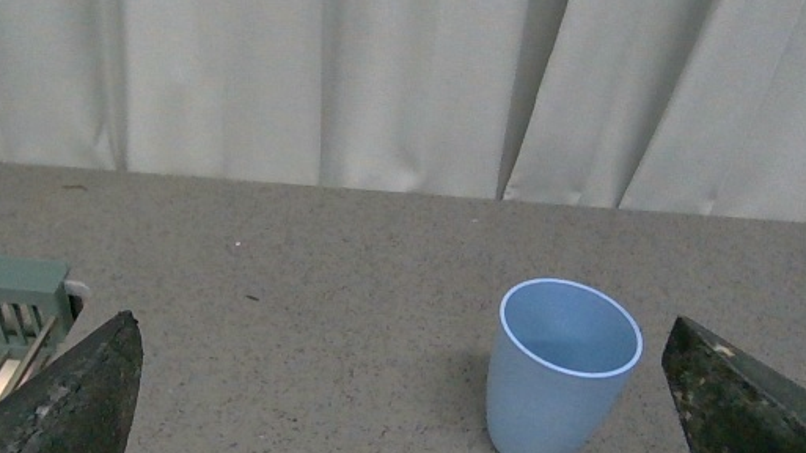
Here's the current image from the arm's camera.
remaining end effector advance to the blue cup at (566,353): 227 mm
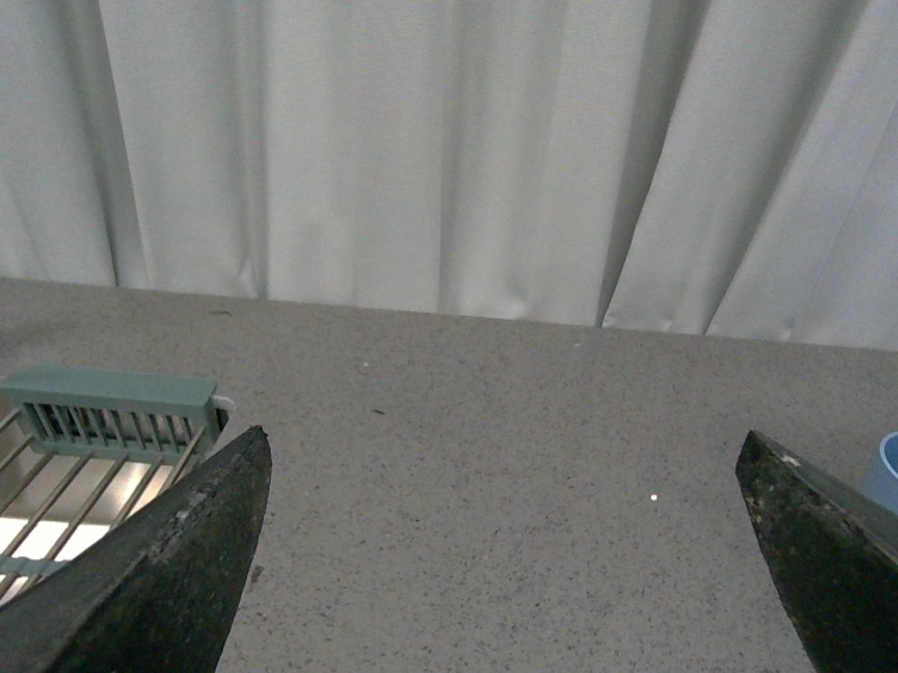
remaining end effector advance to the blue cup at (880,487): 203 mm
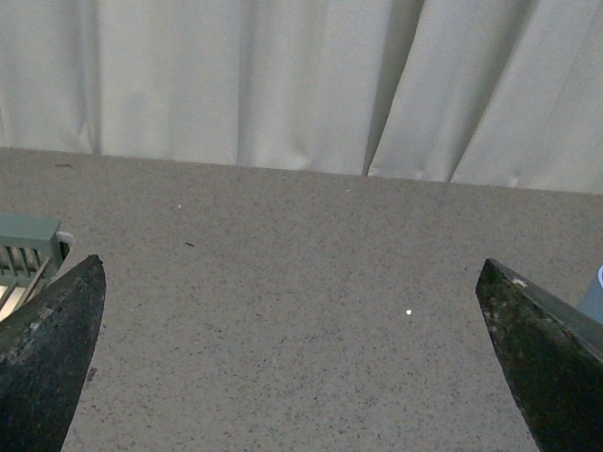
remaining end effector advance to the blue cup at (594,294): 206 mm
